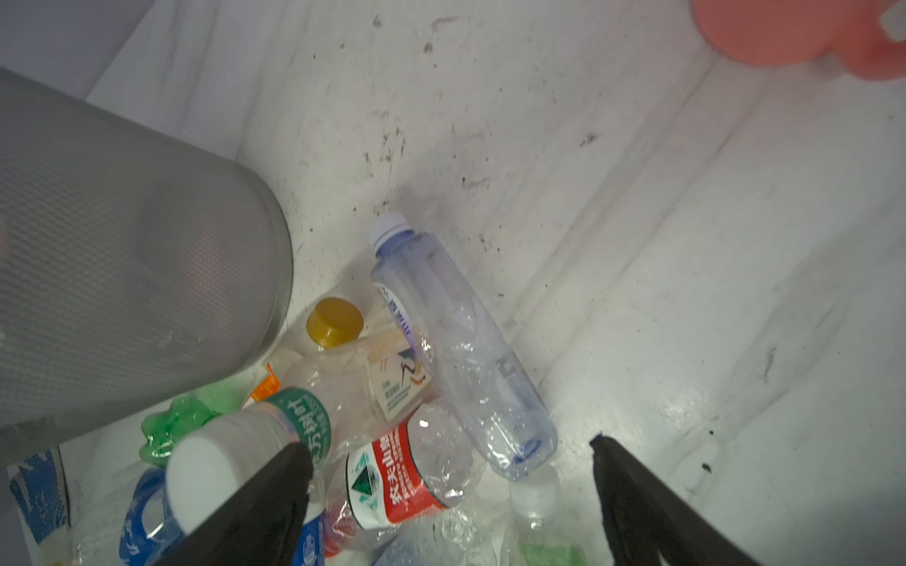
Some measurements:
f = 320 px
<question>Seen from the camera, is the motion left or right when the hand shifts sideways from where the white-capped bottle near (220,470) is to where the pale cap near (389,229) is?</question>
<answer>Right</answer>
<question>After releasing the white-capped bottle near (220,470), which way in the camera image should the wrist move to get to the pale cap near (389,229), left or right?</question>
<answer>Right</answer>
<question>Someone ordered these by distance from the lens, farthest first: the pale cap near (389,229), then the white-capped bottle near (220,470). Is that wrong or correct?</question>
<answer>Correct</answer>
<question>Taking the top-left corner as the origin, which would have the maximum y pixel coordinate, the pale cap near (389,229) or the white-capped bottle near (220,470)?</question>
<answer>The white-capped bottle</answer>
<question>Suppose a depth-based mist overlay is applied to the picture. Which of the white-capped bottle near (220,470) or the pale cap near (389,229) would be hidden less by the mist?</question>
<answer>The white-capped bottle</answer>
